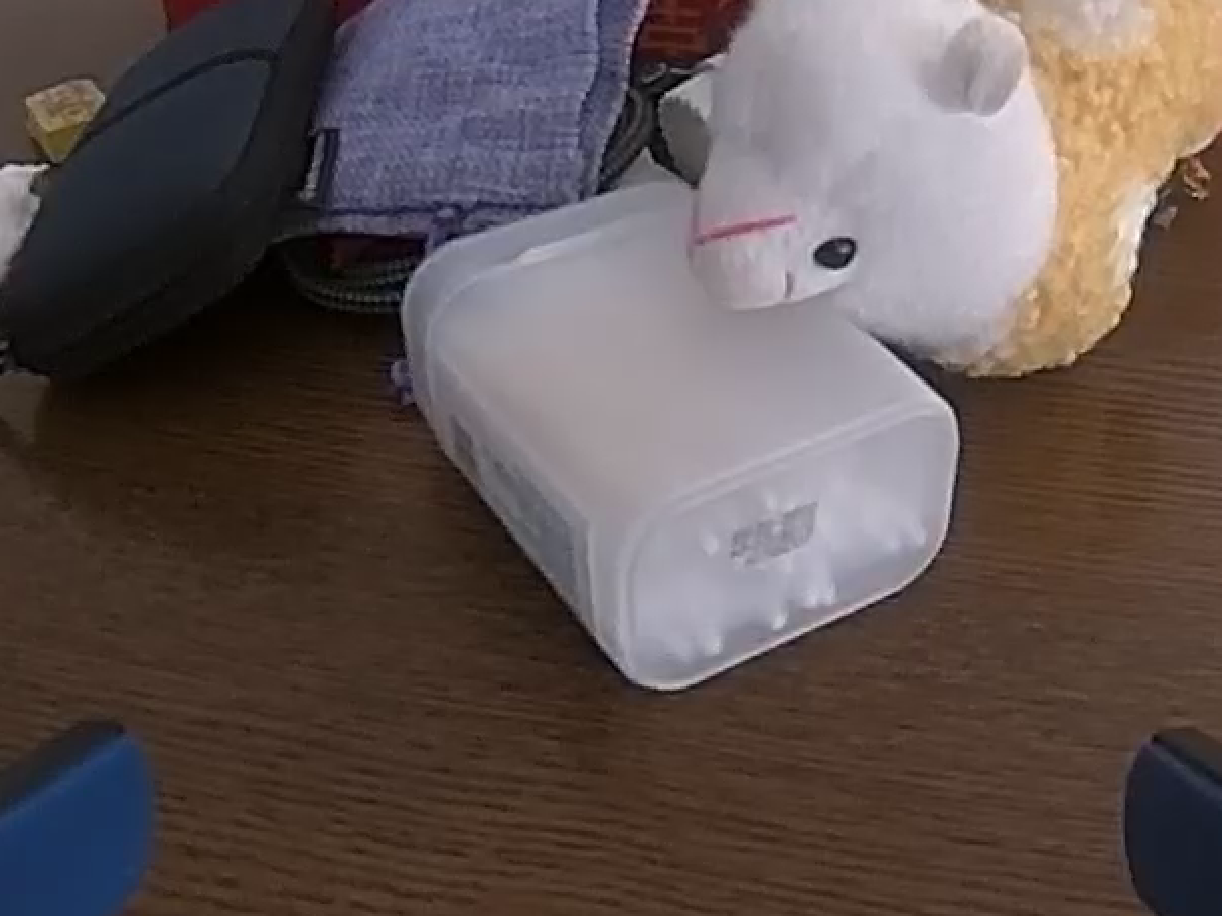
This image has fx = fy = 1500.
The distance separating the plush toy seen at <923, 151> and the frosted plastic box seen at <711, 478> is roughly 6.2 cm.
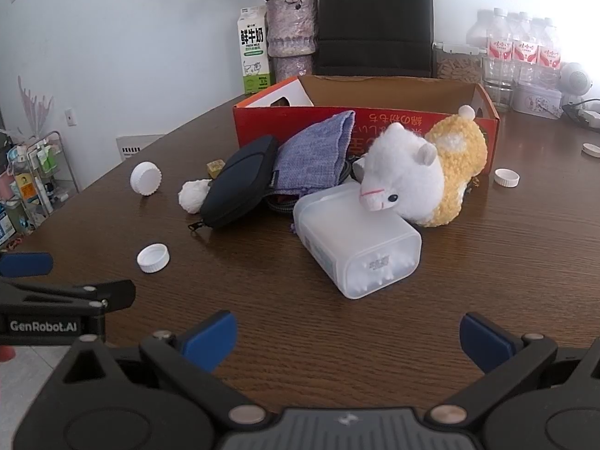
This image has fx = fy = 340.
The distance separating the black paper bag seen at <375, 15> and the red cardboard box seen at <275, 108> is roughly 42.7 cm.
